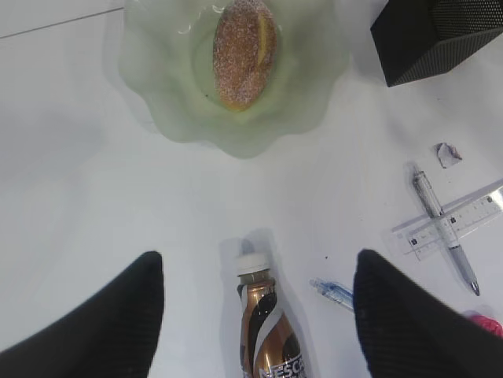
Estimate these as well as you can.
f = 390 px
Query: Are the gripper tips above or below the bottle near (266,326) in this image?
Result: The gripper tips appear above the bottle near (266,326) in the image.
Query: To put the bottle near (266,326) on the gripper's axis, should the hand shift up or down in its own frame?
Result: Go down.
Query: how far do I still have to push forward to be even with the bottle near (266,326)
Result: About 17.4cm, forward only.
